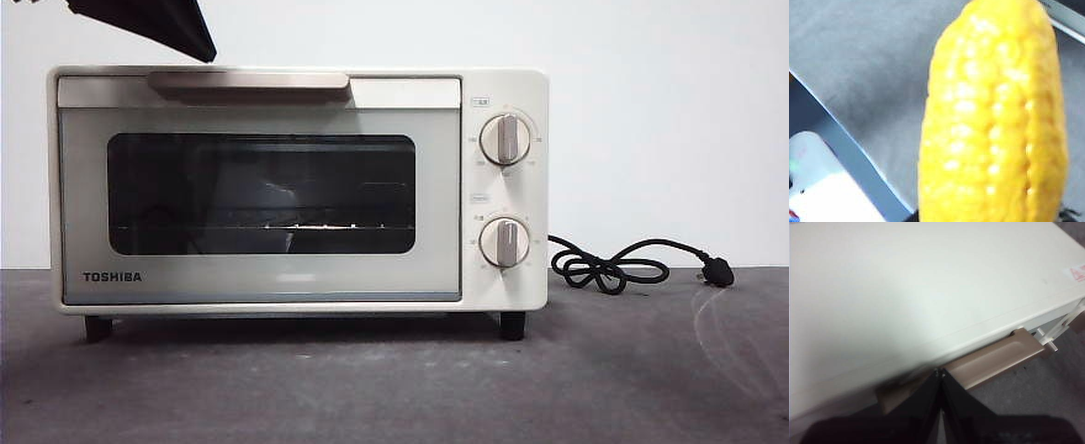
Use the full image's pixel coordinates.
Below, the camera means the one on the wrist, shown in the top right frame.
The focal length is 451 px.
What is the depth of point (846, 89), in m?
0.598
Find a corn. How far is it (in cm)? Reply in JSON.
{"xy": [993, 181], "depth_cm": 9.6}
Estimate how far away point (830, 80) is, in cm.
61.4
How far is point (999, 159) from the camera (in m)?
0.097
